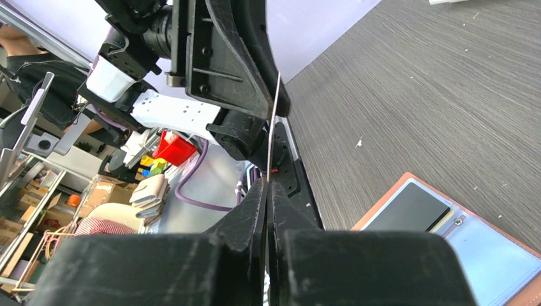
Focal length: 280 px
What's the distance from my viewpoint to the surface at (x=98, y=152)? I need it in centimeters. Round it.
378 centimeters
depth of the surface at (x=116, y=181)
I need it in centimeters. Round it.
251 centimeters
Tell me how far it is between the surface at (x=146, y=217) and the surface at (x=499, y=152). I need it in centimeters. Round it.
78 centimeters
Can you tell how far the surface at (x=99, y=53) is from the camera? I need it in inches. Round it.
14 inches
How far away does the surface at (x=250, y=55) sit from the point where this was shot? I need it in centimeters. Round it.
20 centimeters
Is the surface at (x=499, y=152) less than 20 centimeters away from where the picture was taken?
no
